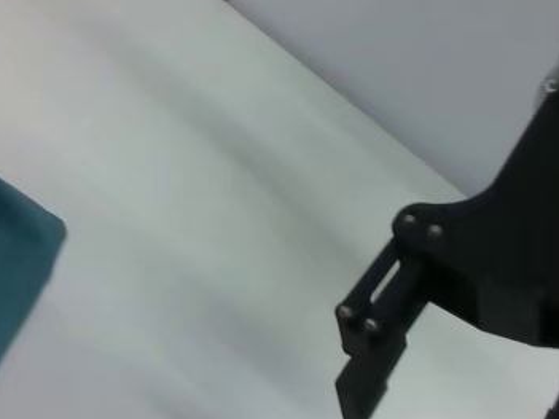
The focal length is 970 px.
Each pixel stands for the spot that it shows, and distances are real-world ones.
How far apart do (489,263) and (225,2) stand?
532mm

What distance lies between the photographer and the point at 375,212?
648 millimetres

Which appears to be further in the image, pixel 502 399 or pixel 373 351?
pixel 502 399

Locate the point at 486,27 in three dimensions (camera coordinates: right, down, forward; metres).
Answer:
(0.159, -0.139, 0.765)

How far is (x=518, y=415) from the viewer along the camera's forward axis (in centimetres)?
54.8

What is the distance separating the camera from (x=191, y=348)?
41.0 cm

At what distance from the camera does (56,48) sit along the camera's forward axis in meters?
0.552

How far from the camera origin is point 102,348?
0.376 m

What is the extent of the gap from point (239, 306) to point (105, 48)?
8.48 inches

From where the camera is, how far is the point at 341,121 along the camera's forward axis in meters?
0.749

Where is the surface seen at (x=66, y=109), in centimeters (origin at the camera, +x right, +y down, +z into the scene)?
(-11.1, -5.2, 50.4)

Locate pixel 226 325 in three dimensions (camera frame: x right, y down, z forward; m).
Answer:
(-0.024, 0.053, 0.440)

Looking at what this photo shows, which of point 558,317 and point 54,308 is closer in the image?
point 558,317

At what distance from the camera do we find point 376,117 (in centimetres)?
80.5

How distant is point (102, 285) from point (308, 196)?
8.74 inches

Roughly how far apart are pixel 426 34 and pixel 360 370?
0.502m

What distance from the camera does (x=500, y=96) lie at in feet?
2.550

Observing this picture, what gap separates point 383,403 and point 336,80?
39.1 centimetres

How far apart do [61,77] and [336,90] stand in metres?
0.326

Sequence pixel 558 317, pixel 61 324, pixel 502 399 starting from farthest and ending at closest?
pixel 502 399
pixel 61 324
pixel 558 317

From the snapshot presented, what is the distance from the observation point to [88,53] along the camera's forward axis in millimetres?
571

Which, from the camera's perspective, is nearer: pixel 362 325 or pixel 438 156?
pixel 362 325

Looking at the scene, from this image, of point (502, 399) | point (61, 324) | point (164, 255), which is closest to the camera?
point (61, 324)
